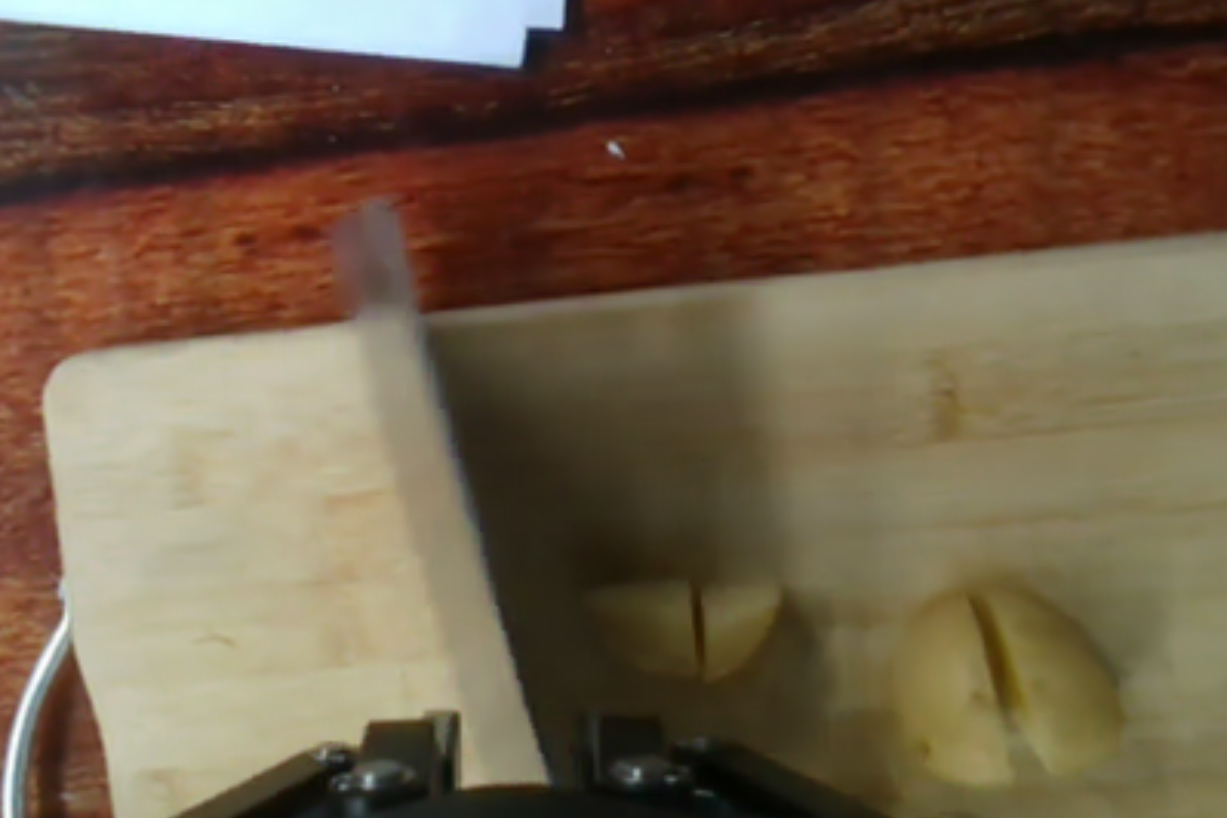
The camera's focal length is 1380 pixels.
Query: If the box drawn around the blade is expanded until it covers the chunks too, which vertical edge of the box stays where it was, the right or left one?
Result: left
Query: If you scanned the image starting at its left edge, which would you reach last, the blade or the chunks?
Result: the chunks
